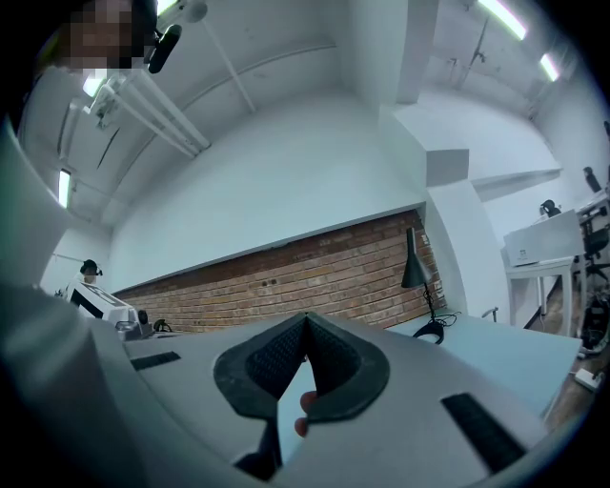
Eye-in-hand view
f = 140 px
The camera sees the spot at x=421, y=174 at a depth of 65.8 cm.
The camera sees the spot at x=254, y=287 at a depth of 94.3 cm.
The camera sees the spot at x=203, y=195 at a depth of 107.3 cm.
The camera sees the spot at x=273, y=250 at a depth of 97.7 cm.
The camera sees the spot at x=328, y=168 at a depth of 88.5 cm.
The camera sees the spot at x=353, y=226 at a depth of 90.5 cm.
